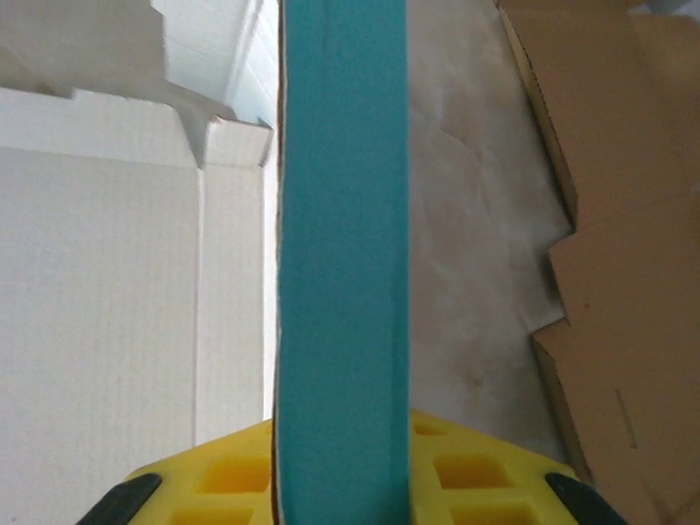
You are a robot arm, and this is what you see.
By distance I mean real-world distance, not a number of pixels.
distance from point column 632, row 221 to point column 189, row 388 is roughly 305 millimetres
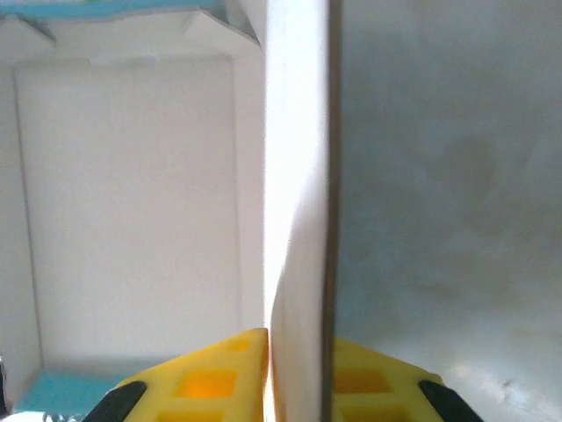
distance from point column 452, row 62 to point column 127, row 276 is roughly 186 millimetres
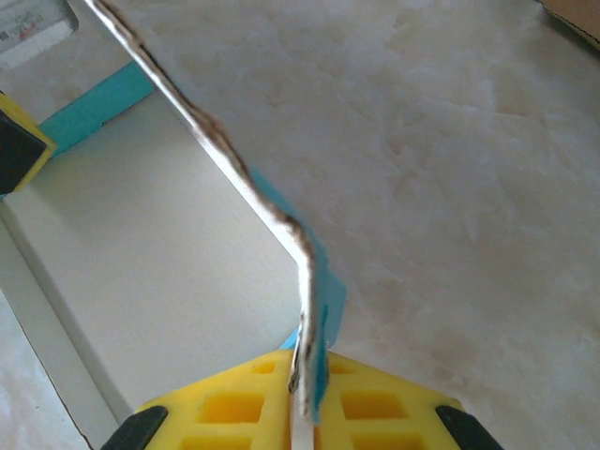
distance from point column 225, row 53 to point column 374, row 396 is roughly 258 millimetres
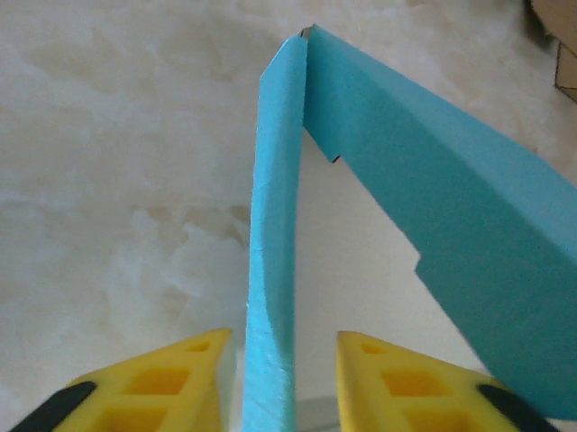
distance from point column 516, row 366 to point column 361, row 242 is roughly 130 millimetres
